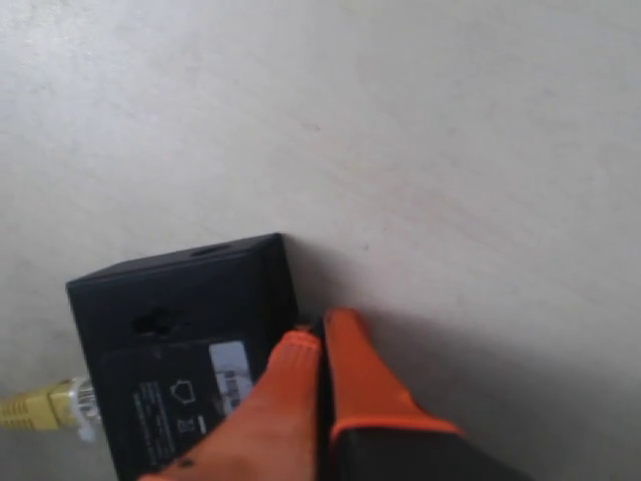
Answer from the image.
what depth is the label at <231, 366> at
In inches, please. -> Maybe 4.1 in.
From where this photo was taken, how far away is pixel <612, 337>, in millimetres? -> Looks like 112 mm.
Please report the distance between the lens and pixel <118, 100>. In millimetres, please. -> Looks like 139 mm.
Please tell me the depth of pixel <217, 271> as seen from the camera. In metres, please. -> Roughly 0.102 m from the viewpoint.
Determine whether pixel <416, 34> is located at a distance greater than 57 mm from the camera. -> yep
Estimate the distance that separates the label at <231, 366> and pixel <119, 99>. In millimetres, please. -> Close to 82 mm.
